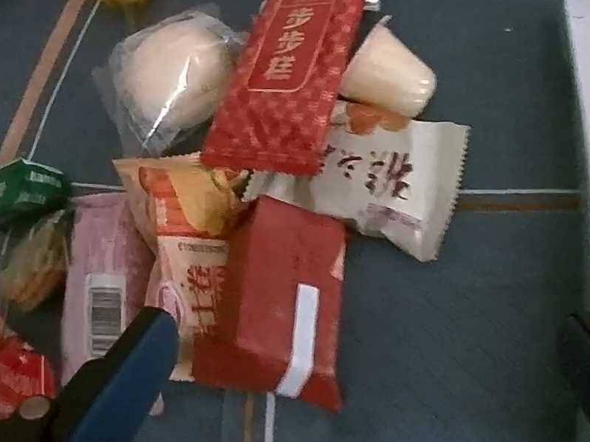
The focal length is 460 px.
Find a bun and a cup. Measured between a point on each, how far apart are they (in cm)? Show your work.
Bun: pixel (181, 78), depth ≈ 20.5 cm
Cup: pixel (389, 81), depth ≈ 19.8 cm
Difference in the image plane ≈ 10.0 cm
Depth difference = 20.5 − 19.8 = 0.7 cm
Distance = √(difference in the image plane² + depth difference²) = √(10.0² + 0.7²) = 10.0 cm
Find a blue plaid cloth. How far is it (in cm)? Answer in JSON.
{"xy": [430, 360], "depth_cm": 17.1}
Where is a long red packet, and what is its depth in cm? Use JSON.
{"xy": [292, 70], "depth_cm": 19.4}
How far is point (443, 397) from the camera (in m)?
0.164
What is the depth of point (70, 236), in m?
0.193
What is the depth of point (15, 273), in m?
0.189
